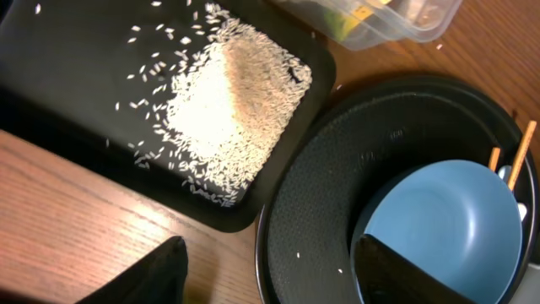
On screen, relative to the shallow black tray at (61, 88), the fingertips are lower.
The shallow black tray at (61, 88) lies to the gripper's left.
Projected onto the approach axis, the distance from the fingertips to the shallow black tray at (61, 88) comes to 0.17 m.
